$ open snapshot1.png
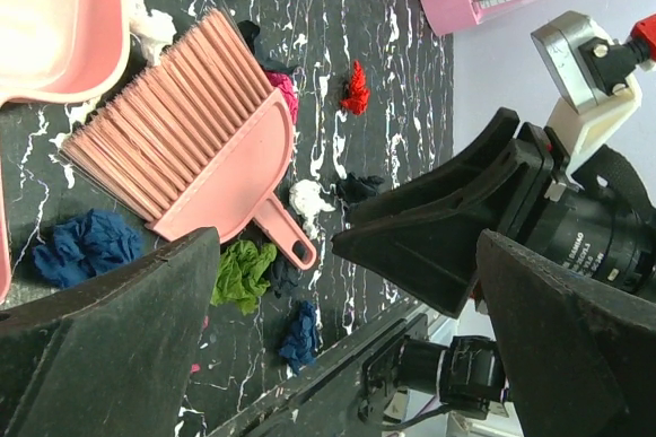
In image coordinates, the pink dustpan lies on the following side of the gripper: left.
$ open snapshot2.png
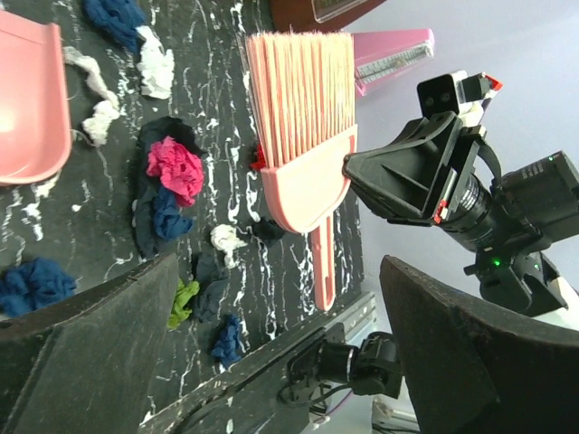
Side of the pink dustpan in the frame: left.
